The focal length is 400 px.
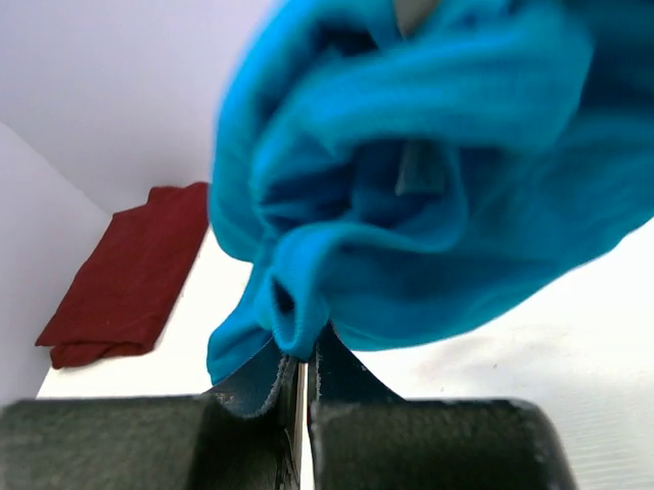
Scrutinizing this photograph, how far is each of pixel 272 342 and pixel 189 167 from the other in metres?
0.615

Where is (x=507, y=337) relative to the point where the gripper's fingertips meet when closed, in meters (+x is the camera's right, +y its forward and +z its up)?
(0.146, 0.166, -0.046)

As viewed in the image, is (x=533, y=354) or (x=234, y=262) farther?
(x=234, y=262)

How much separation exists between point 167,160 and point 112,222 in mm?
137

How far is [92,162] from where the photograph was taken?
652mm

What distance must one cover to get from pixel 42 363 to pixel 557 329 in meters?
0.636

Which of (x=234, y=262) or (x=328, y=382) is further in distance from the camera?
(x=234, y=262)

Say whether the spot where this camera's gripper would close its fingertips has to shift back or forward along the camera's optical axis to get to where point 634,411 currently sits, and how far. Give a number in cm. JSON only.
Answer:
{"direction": "forward", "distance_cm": 10.5}

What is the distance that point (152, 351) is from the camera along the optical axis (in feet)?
1.530

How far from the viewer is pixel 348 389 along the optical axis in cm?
7.7

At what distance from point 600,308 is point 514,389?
92mm

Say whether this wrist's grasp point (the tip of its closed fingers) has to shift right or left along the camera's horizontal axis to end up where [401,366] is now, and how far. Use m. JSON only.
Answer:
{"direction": "right", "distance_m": 0.065}

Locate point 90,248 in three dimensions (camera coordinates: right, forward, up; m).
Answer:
(-0.421, 0.683, 0.000)

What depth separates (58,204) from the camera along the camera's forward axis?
2.131 feet

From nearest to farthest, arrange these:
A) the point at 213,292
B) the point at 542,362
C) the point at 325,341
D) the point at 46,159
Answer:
the point at 325,341
the point at 542,362
the point at 213,292
the point at 46,159

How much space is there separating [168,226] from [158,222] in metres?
0.026

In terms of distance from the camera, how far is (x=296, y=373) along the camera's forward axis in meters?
0.090

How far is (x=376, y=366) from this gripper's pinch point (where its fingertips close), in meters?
0.215

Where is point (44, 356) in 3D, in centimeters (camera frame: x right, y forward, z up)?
(-40.7, 55.4, -15.3)

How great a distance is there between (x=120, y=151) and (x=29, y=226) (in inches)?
6.82

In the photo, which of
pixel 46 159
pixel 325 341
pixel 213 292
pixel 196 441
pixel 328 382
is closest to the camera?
pixel 196 441

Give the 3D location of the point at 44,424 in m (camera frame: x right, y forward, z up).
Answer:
(-0.024, 0.032, -0.014)

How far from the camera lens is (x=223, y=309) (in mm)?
462

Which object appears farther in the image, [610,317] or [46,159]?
[46,159]

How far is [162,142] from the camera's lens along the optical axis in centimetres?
62.4

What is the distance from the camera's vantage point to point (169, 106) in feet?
1.906

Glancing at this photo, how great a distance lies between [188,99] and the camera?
573mm
